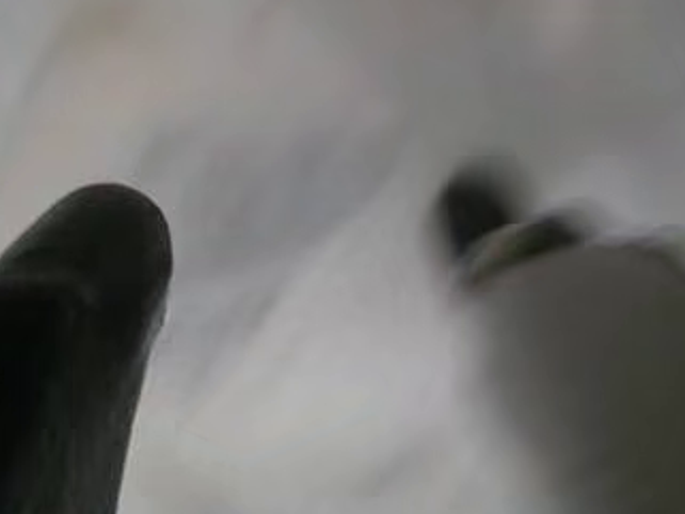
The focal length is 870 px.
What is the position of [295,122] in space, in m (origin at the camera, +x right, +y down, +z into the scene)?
(-0.031, -0.092, 0.588)

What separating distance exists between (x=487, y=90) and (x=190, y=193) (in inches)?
8.43

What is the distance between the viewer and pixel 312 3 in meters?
0.567

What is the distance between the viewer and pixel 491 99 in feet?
1.882

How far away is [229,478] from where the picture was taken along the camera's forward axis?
2.149 feet

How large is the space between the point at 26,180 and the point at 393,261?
0.851 ft

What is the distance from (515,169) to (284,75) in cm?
16.8

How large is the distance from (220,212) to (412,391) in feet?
0.611

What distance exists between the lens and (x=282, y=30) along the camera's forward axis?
1.879 ft

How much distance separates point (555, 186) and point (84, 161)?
0.323 meters

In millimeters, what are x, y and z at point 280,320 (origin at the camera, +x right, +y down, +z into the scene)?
(-43, 44, 623)

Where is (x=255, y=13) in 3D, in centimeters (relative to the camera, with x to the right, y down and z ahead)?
(-5.8, -16.2, 57.1)

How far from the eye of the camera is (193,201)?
606 mm

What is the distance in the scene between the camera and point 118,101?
59.1cm

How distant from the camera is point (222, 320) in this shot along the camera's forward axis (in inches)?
24.64

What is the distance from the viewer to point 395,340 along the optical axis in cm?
62.1

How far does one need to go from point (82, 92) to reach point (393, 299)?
0.256 m

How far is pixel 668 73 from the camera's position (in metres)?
0.561
